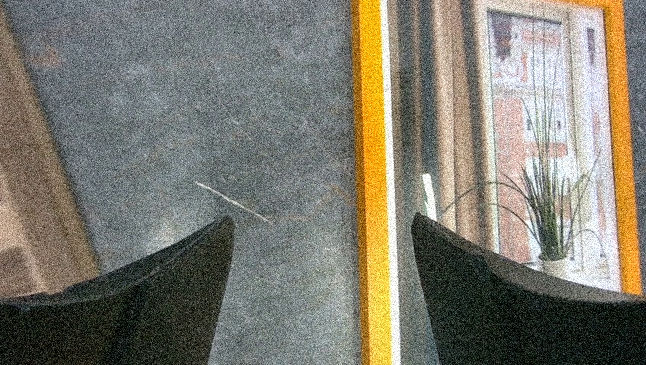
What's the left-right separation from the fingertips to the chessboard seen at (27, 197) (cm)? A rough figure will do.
Just about 19 cm left.
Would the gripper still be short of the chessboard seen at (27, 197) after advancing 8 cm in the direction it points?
No.
